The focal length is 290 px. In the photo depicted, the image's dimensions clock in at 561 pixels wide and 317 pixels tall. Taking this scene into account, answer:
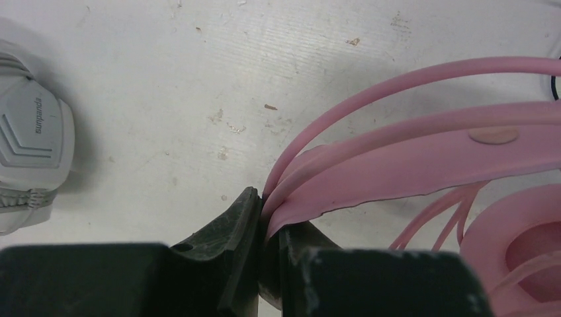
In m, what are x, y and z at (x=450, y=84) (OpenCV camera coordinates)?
(0.143, -0.064, 0.235)

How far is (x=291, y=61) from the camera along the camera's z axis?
0.837 feet

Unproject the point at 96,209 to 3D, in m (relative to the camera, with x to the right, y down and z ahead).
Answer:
(-0.226, 0.059, 0.352)

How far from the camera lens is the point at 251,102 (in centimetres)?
27.3

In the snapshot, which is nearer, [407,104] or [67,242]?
[407,104]

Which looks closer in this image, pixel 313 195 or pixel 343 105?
pixel 313 195

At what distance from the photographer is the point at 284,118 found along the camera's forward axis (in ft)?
0.890

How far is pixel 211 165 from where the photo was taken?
0.989 ft

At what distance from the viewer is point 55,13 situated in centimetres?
28.7

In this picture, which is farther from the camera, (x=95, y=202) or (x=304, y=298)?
(x=95, y=202)

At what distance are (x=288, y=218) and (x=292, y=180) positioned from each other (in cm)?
1.5

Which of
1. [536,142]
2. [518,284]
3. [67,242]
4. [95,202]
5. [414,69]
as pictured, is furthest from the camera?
[67,242]

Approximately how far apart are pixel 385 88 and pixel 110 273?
0.812ft

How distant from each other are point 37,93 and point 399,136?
1.093 feet

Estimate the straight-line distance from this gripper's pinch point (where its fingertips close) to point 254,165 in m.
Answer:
0.144

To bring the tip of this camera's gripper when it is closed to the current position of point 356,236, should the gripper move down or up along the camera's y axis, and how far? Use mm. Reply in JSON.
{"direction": "down", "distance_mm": 59}

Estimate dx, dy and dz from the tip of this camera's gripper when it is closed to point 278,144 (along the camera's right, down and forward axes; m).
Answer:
(0.005, -0.034, 0.130)

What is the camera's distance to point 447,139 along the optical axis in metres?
0.091

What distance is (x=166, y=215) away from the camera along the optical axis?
33.2 cm

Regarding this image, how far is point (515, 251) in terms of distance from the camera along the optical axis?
6.90 inches

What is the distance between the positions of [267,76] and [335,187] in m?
0.190

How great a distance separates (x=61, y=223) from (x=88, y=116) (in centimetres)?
16.1

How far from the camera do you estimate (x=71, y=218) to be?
0.364m

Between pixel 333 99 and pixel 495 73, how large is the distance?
0.129 m

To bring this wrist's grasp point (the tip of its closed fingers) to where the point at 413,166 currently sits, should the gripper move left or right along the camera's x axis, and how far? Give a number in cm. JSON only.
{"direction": "right", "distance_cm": 4.8}

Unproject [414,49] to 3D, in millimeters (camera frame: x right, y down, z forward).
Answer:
(111, -92, 233)

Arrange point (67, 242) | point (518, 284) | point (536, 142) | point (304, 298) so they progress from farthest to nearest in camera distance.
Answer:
point (67, 242) > point (518, 284) > point (536, 142) > point (304, 298)
